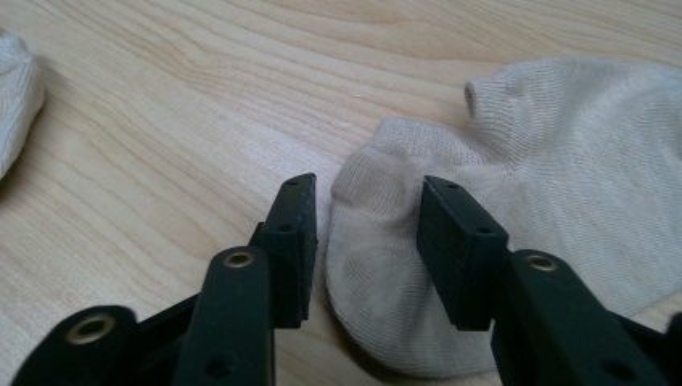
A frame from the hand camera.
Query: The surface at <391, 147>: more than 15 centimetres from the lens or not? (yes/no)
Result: no
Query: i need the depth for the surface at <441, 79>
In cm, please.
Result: approximately 14.1 centimetres
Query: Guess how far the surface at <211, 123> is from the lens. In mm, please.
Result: approximately 127 millimetres
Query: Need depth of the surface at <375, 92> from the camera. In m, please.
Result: approximately 0.136 metres
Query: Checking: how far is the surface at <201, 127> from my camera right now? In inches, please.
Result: approximately 4.9 inches
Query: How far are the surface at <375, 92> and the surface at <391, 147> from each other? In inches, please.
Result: approximately 1.6 inches
